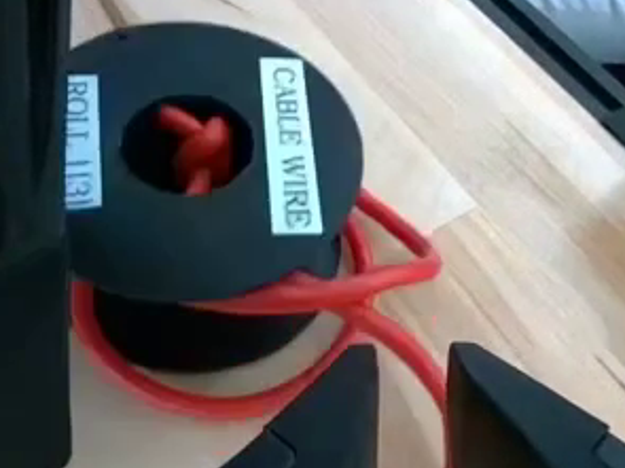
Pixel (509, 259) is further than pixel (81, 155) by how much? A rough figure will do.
Around 4 centimetres.
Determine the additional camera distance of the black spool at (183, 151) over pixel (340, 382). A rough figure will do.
Around 5 centimetres.
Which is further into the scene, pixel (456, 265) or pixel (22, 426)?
Pixel (456, 265).
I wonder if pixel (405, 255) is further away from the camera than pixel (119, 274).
Yes.
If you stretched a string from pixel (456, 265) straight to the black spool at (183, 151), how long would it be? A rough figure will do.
Around 7 centimetres.
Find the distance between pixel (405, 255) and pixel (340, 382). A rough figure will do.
Around 9 centimetres.
